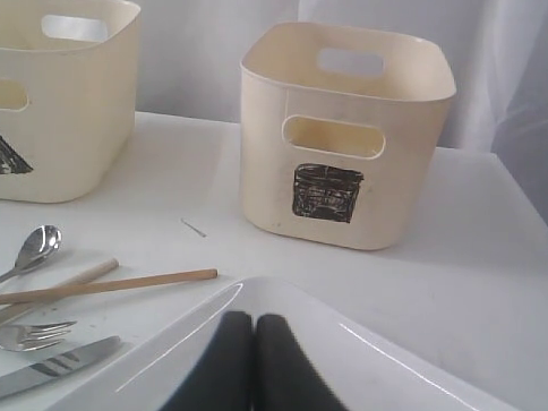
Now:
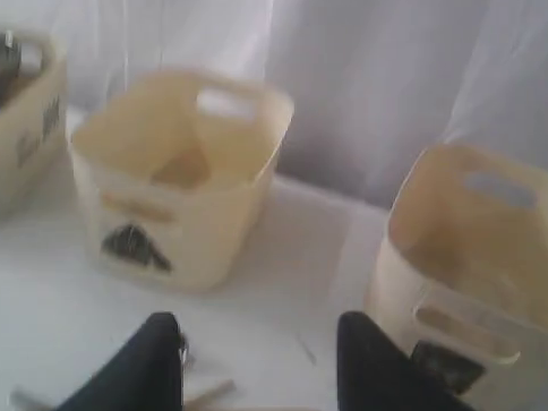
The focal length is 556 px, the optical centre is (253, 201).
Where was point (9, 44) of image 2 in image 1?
out of view
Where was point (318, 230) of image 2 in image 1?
[192, 145]
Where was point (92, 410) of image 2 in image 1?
on the gripper
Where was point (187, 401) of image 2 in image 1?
[65, 280]
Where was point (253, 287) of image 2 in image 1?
[128, 190]
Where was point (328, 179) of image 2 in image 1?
[197, 115]
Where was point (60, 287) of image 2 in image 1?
out of view
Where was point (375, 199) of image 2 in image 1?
hidden
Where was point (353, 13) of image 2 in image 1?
out of view
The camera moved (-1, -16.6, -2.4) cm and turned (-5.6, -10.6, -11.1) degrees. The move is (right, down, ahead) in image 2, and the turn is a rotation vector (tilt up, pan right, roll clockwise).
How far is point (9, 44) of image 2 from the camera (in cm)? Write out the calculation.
In image 1: out of view, so can't triangulate
Depth by eye ≈ 66.6 cm
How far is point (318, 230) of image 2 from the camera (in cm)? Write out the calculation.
In image 1: (192, 145)
Lens distortion: small
Without the rotation = (192, 145) rotated by (5.6, 10.6, 11.1) degrees = (312, 89)
Parallax in y = 89 − 230 = -141 px
Pixels from centre = 89 − 201 = -112 px
Depth = (focal length × move down − pixels from centre × move ahead) ÷ parallax = (556 × (-16.6) − (-112) × (-2.4)) ÷ (-141) = (-9229.6 − 268.8) ÷ (-141) = -9498.4 ÷ (-141) = 67.4 cm
